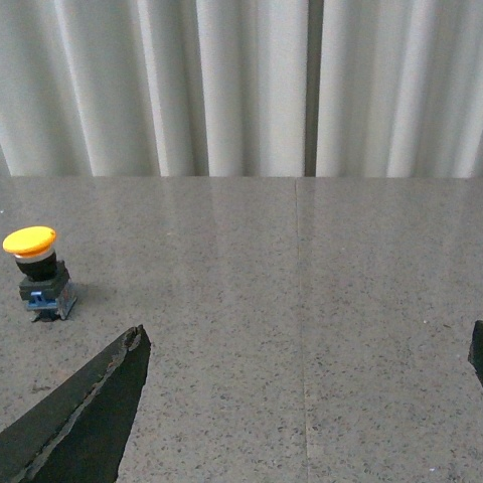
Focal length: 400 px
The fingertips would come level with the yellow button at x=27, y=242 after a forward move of 8 inches.
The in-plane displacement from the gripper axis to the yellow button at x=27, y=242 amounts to 8 inches to the left and 3 inches down.
